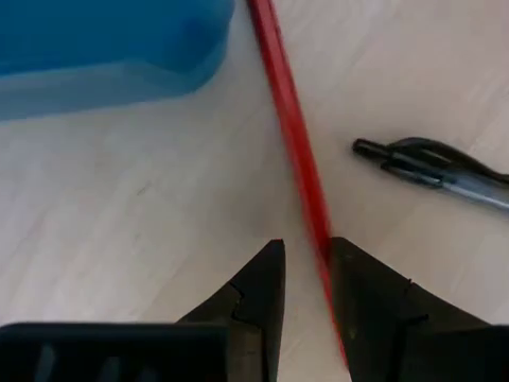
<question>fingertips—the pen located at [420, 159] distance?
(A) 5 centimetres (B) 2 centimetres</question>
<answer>A</answer>
